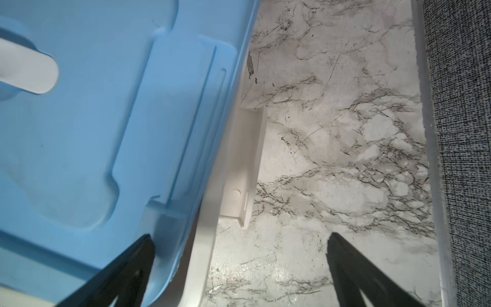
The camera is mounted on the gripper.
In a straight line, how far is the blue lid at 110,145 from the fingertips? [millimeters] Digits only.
102
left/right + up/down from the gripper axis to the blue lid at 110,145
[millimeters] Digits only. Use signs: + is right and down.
(-85, -36)
